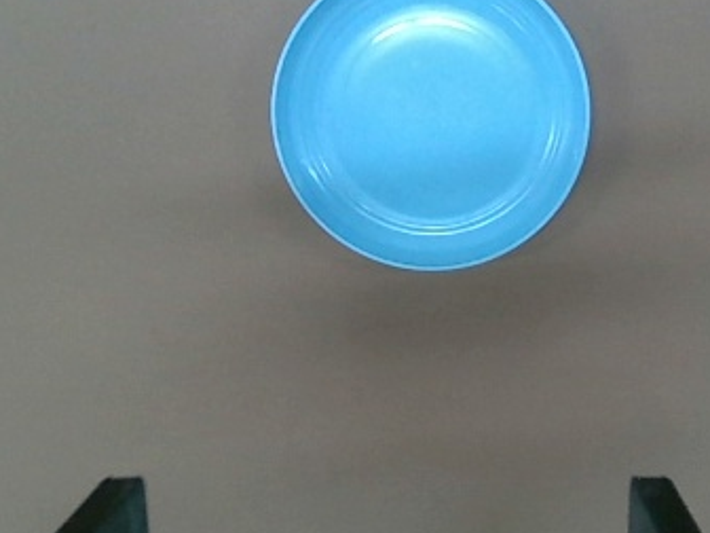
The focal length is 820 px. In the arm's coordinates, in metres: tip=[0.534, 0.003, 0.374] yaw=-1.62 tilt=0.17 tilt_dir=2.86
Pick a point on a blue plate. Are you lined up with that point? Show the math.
Blue plate: at (432, 92)
Going straight down, the gripper lands at: (448, 133)
Offset right in the picture ~ -0.010 m
Offset up in the picture ~ 0.027 m
Picture right, in the arm's axes = (cos(yaw), sin(yaw)) = (cos(-1.62), sin(-1.62)) = (-0.049, -0.999)
Picture up, in the arm's axes = (-sin(yaw), cos(yaw)) = (0.999, -0.049)
Move = offset right * picture right + offset up * picture up = -0.010 * (-0.049, -0.999) + 0.027 * (0.999, -0.049) = (0.027, 0.009) m
Goal = tip + move = (0.534, 0.003) + (0.027, 0.009) = (0.561, 0.012) m
Length of the move = sqrt(0.027**2 + 0.009**2) = 0.028 m
Lined up (within 0.02 m)? 0.028 >= 0.02, so no
